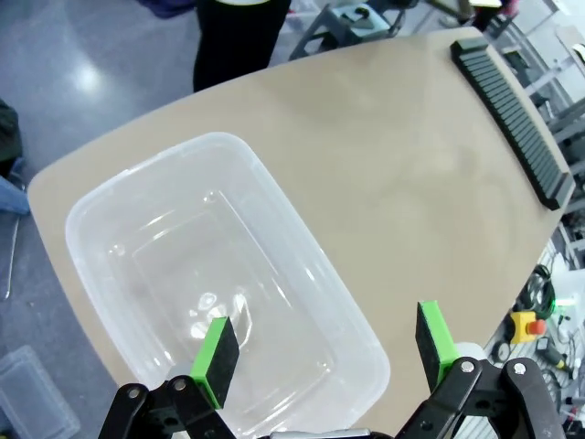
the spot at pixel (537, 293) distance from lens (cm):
74.9
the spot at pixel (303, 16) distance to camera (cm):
182.8
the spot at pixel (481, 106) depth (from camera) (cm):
67.2
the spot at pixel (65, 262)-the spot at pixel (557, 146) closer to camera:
spot at pixel (65, 262)
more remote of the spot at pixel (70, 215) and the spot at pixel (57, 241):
spot at pixel (57, 241)
